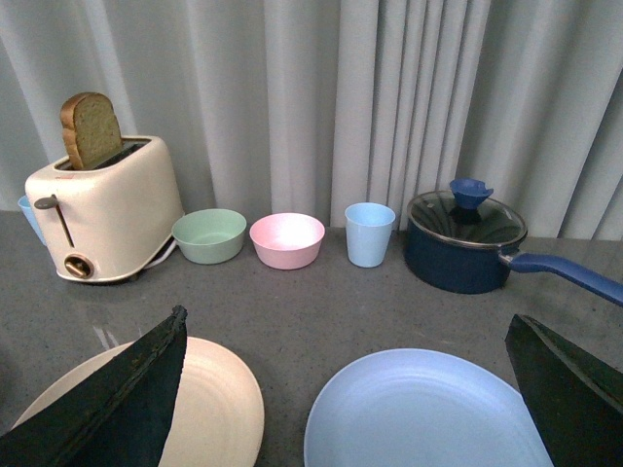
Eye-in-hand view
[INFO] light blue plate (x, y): (427, 413)
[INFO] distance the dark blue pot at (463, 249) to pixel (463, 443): 0.241m
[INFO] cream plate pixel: (219, 404)
